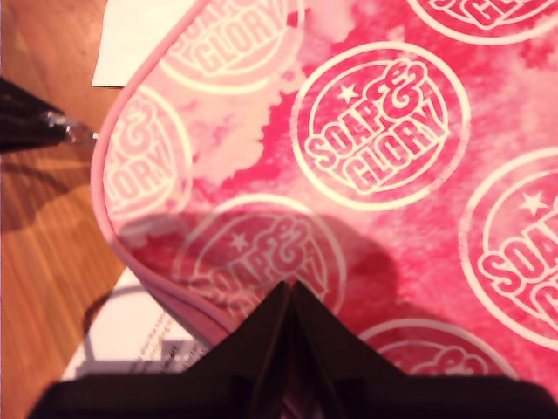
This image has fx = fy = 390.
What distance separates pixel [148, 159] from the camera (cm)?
About 15.3 cm.

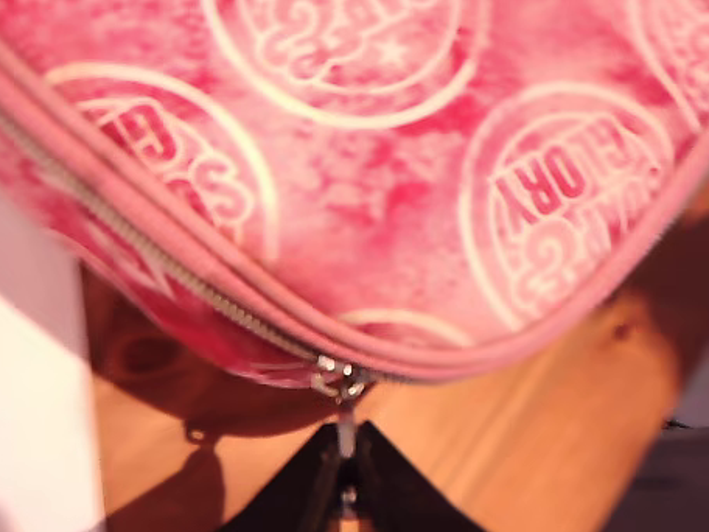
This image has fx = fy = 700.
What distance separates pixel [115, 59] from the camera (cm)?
About 11.9 cm.

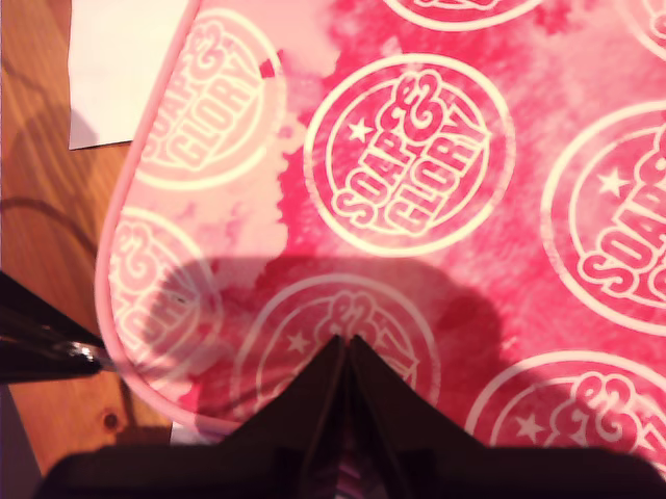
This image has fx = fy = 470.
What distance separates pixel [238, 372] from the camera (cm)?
About 13.6 cm.

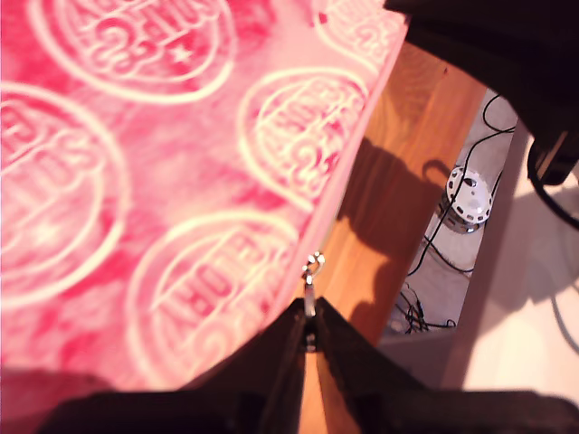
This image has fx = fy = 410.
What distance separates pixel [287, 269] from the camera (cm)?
About 12.3 cm.

